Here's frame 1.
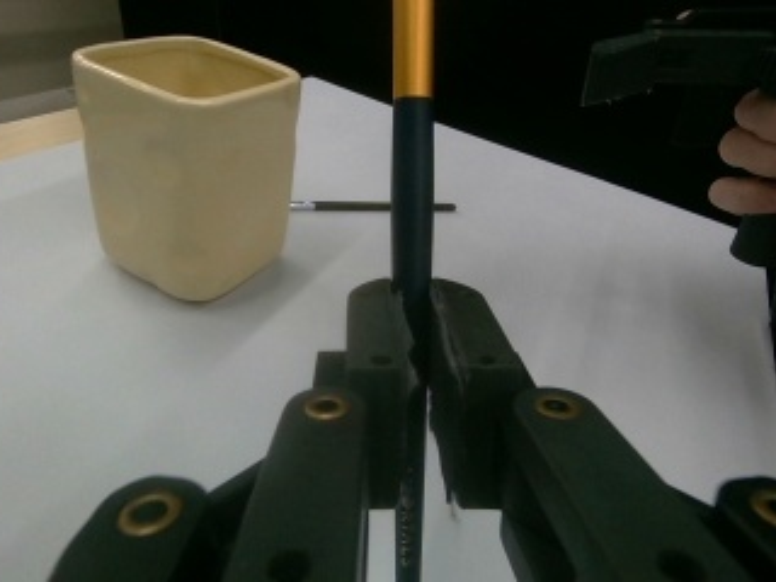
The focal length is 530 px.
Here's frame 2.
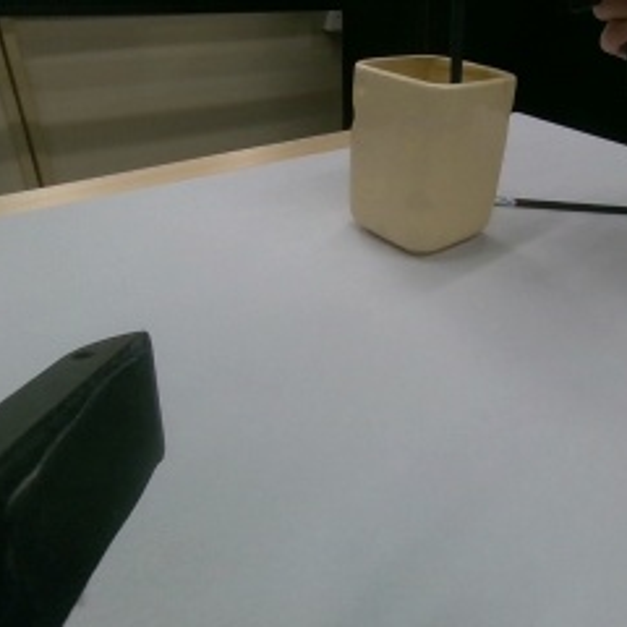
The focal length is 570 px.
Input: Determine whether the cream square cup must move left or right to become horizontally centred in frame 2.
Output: left
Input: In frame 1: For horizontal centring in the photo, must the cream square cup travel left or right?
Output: right
